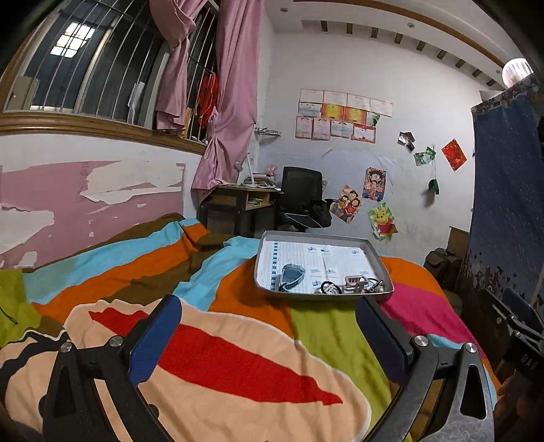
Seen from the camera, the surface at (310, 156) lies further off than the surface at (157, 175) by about 124.9 cm.
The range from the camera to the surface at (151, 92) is 78.5 cm.
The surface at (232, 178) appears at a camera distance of 183.9 cm.
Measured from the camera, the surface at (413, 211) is 200.6 cm away.
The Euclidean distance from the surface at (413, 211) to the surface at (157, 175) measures 251.5 cm.
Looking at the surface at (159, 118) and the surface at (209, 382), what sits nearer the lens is the surface at (209, 382).
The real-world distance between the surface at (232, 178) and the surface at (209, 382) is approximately 177.6 cm.
